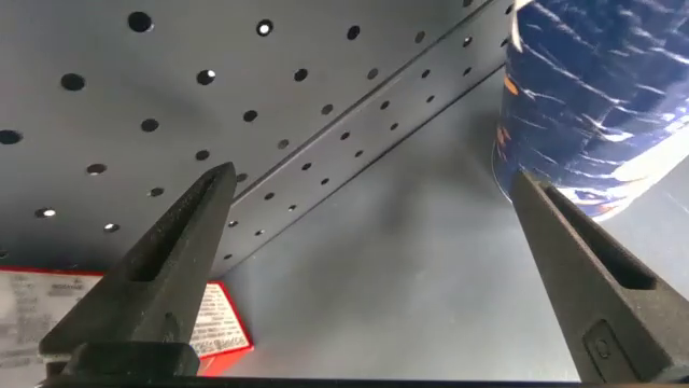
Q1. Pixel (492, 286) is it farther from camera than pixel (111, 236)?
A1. yes

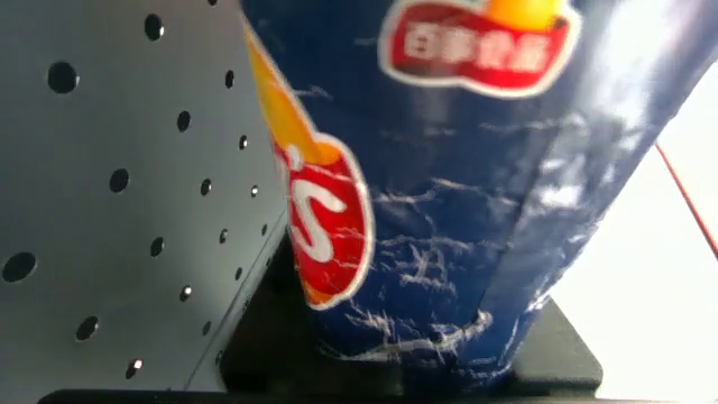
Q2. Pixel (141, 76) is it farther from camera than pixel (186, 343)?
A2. no

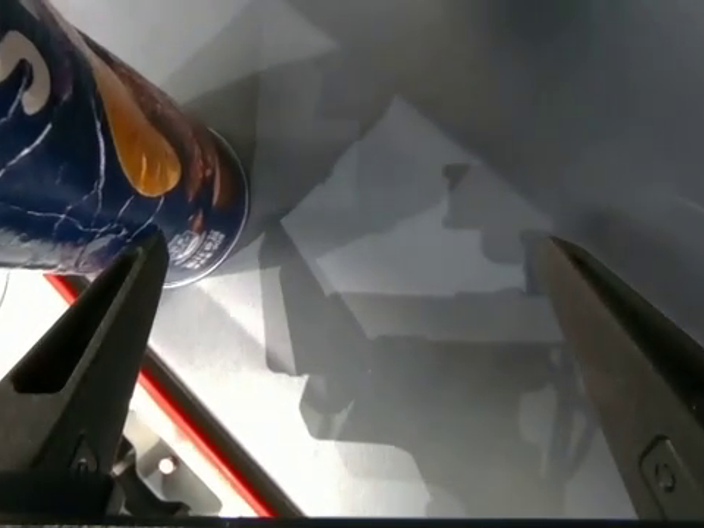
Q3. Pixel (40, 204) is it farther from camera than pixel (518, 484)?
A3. no

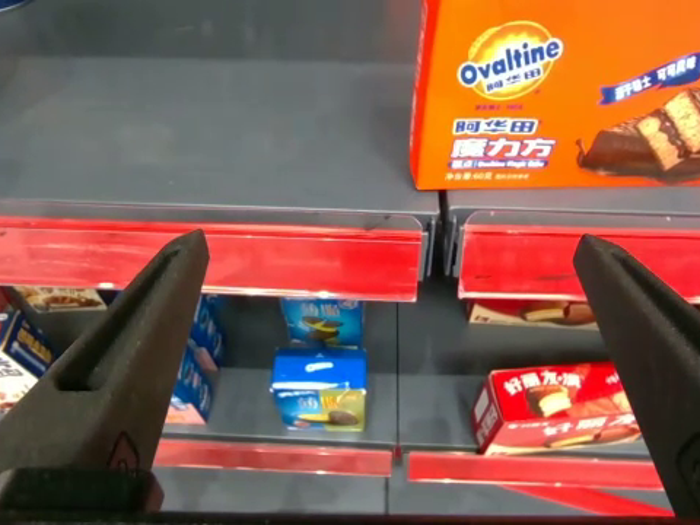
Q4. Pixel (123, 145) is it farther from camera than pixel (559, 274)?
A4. yes

